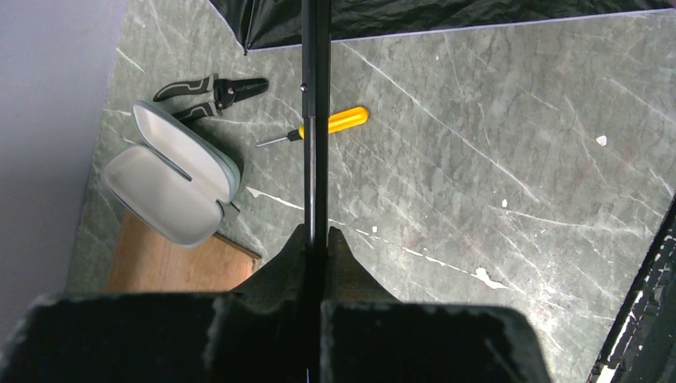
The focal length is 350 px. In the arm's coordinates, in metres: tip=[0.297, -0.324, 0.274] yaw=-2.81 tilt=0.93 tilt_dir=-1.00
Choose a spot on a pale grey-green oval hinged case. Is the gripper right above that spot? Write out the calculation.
Pale grey-green oval hinged case: at (170, 177)
Going straight down, the gripper lands at: (399, 210)
Gap right in the image ≈ -0.313 m
Gap up in the image ≈ 0.038 m
Image right, in the arm's axes = (cos(yaw), sin(yaw)) = (cos(-2.81), sin(-2.81)) = (-0.946, -0.326)
Image up, in the arm's axes = (-sin(yaw), cos(yaw)) = (0.326, -0.946)
Move = gap right × image right + gap up × image up = -0.313 × (-0.946, -0.326) + 0.038 × (0.326, -0.946) = (0.308, 0.066) m
Goal = tip + move = (0.297, -0.324) + (0.308, 0.066) = (0.605, -0.258) m
Length of the move = √(0.308² + 0.066²) = 0.315 m
Lined up (within 0.02 m)? 0.315 ≥ 0.02, so no
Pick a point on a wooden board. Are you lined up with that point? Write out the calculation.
Wooden board: at (155, 266)
Going straight down, the gripper lands at: (399, 210)
Gap right in the image ≈ -0.340 m
Gap up in the image ≈ -0.088 m
Image right, in the arm's axes = (cos(yaw), sin(yaw)) = (cos(-2.81), sin(-2.81)) = (-0.946, -0.326)
Image up, in the arm's axes = (-sin(yaw), cos(yaw)) = (0.326, -0.946)
Move = gap right × image right + gap up × image up = -0.340 × (-0.946, -0.326) + (-0.088) × (0.326, -0.946) = (0.293, 0.194) m
Goal = tip + move = (0.297, -0.324) + (0.293, 0.194) = (0.590, -0.130) m
Length of the move = √(0.293² + 0.194²) = 0.351 m
Lined up (within 0.02 m)? 0.351 ≥ 0.02, so no
